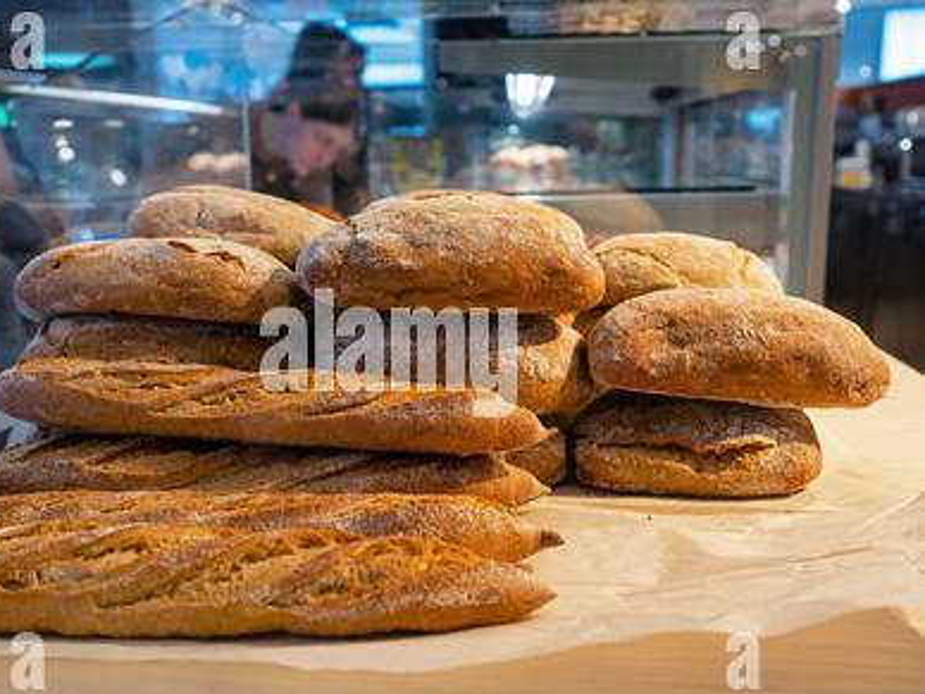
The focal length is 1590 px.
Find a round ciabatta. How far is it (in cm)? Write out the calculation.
Location: (456, 256)
Edge pixels: (301, 253), (599, 265)
Apparent size = sqrt((599 - 301)^2 + (265 - 253)^2) = 298 px
Real size ≈ 22.8 cm
Depth = focal length * real size / apparent size = 1590 * 22.8 / 298 = 121.7 cm
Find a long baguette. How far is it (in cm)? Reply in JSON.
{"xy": [275, 516], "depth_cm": 107.9}
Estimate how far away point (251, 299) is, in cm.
123.3
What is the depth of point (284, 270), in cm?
127.5
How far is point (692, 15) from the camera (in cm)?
169.0
